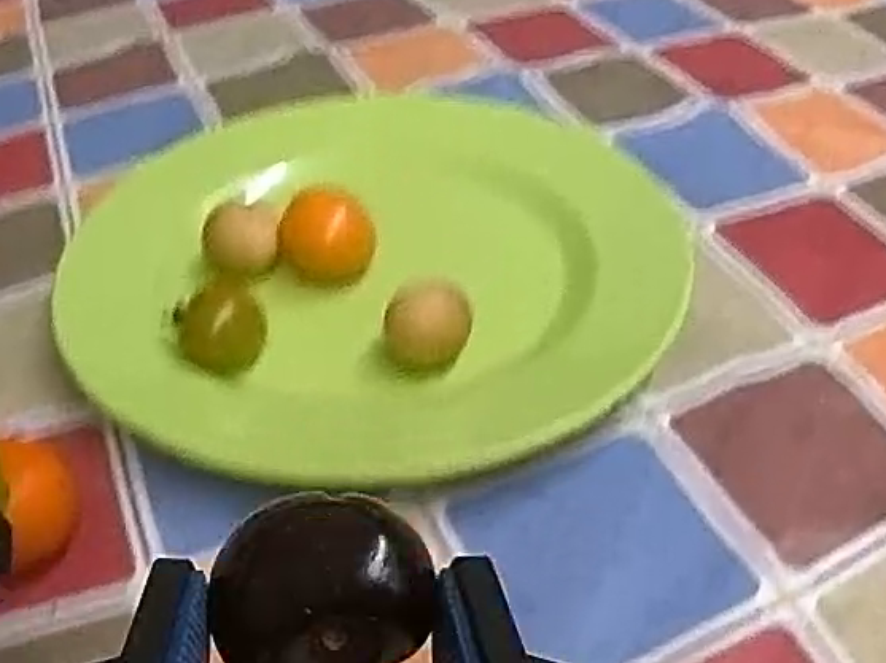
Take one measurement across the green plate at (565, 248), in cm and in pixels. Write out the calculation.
Physical size ≈ 21.5 cm
Edge pixels: (54, 292), (689, 292)
Size in the image = 689 − 54 = 635 px
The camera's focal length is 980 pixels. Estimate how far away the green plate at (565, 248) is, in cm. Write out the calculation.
Depth = focal length × physical size ÷ size in the image = 980 × 21.5 ÷ 635 = 33.2 cm
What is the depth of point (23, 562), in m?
0.25
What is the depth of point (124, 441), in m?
0.30
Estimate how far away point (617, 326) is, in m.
0.30
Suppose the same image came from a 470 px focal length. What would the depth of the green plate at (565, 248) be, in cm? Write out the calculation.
Depth = focal length × physical size ÷ size in the image = 470 × 21.5 ÷ 635 = 15.9 cm
